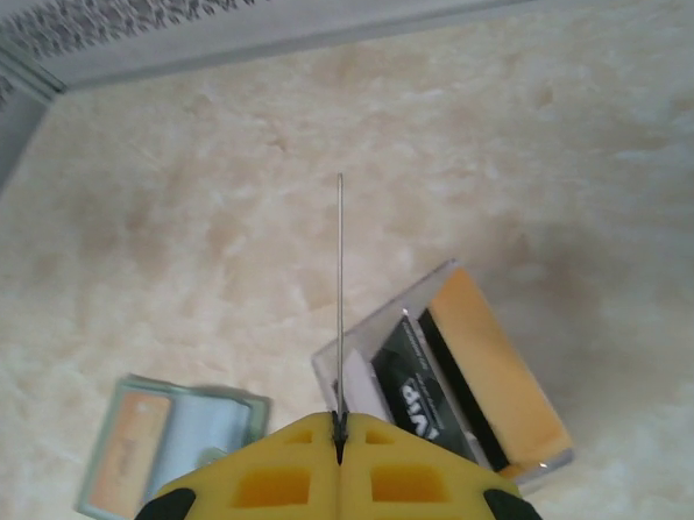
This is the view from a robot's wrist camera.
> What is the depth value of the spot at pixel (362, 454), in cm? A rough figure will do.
Close to 7 cm.
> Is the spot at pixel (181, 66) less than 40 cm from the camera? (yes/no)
no
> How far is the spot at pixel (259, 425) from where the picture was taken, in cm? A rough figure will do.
The spot at pixel (259, 425) sits about 31 cm away.
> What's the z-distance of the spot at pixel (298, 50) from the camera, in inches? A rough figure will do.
Looks like 18 in.
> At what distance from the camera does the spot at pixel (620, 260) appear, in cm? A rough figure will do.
The camera is 25 cm from the spot at pixel (620, 260).
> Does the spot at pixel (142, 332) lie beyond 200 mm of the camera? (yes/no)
yes
